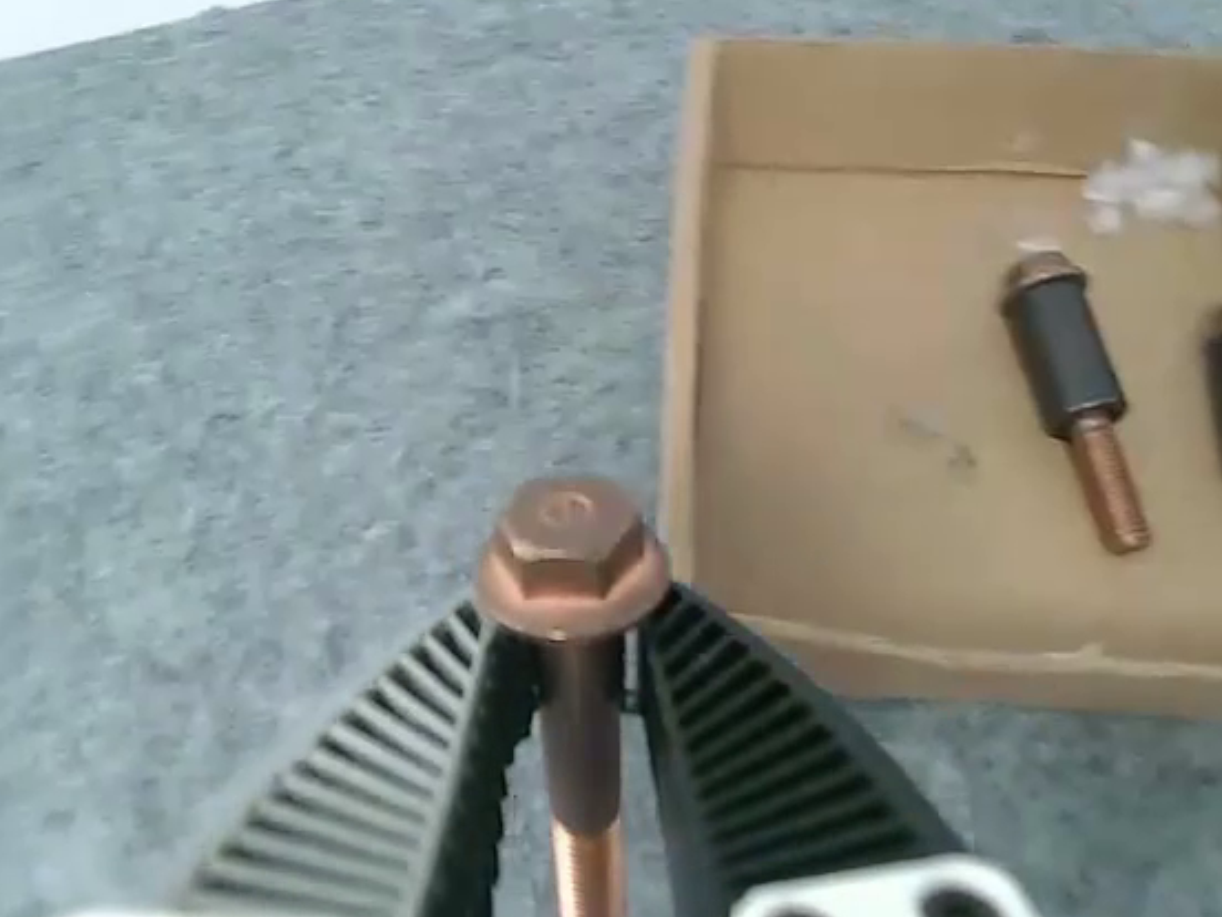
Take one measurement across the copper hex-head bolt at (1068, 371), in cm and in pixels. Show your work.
Real size ≈ 7.3 cm
Opposite edges: (1032, 256), (1125, 551)
Apparent size = √((1125 - 1032)² + (551 - 256)²) = 309 px
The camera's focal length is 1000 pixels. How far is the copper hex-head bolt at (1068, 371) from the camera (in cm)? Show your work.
Distance from the camera = focal length × real size / apparent size = 1000 × 7.3 / 309 = 23.6 cm
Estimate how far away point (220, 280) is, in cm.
27.3
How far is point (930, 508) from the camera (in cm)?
22.7
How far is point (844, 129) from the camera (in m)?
0.266
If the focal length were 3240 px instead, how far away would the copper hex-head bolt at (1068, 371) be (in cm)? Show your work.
Distance from the camera = focal length × real size / apparent size = 3240 × 7.3 / 309 = 76.5 cm
